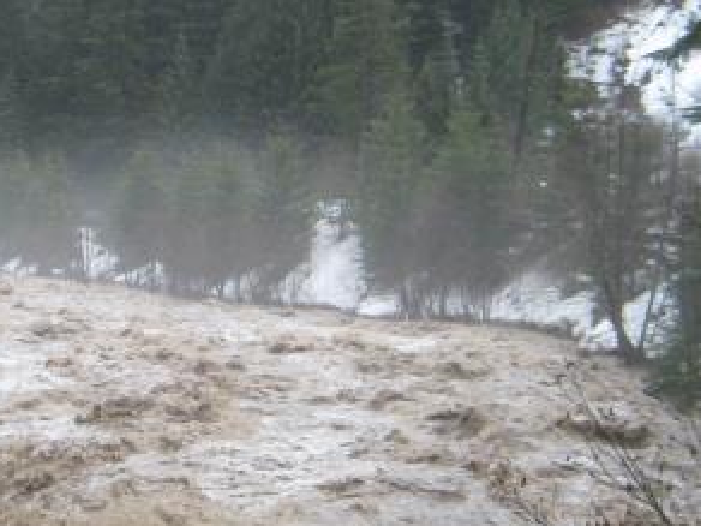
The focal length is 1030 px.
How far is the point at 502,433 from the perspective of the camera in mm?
14496

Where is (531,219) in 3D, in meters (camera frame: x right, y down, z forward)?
(6.20, -1.49, 37.01)

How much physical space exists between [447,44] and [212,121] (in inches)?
478

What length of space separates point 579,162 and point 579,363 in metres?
6.08

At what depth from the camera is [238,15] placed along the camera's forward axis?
180ft

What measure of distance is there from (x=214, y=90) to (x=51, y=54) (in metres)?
12.9

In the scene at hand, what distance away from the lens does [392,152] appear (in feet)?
128

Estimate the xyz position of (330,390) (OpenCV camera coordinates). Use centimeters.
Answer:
(-36, 219, 1778)

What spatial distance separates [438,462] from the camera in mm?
13099

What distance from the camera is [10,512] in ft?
32.5

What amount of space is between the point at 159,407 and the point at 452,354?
30.1ft

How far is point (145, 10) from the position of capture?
57.4 meters

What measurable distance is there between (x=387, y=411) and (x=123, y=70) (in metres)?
43.7

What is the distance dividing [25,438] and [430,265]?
1010 inches

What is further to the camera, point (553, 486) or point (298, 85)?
point (298, 85)

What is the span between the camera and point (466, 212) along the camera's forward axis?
37.2 metres

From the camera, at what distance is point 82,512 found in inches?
406

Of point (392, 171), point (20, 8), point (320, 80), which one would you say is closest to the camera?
point (392, 171)

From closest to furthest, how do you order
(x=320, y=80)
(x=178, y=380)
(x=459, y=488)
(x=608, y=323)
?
(x=459, y=488), (x=178, y=380), (x=608, y=323), (x=320, y=80)

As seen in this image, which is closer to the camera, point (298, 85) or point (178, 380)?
point (178, 380)

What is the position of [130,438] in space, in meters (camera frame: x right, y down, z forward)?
(-2.93, 2.35, 13.47)

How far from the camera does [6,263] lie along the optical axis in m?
52.0

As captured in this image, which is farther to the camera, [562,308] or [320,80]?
[320,80]
